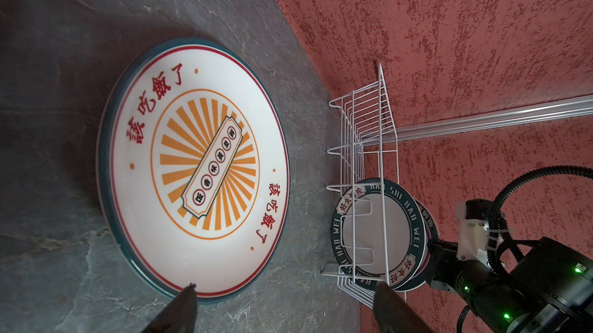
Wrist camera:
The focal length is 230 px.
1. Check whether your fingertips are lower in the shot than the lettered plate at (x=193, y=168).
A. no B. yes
B. yes
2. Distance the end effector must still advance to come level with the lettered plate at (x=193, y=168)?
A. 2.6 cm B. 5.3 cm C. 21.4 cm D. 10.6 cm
D. 10.6 cm
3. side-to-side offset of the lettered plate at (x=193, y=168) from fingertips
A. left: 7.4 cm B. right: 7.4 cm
A. left: 7.4 cm
